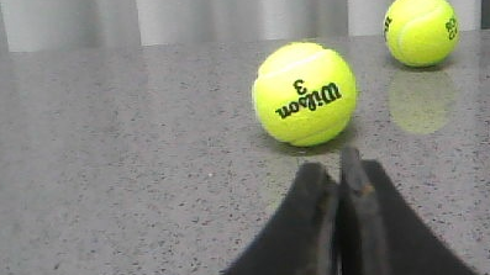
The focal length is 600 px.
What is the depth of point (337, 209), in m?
0.107
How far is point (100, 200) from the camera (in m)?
0.345
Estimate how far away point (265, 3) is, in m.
0.662
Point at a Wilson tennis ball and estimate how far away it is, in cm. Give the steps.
Position in the image: (304, 95)
Edge pixels: (252, 94), (357, 94)
Apparent span = 357 - 252 = 105 px
Real span ≈ 6.7 cm
Distance from the camera = focal length × real span / apparent span = 600 × 6.7 / 105 = 38.3 cm
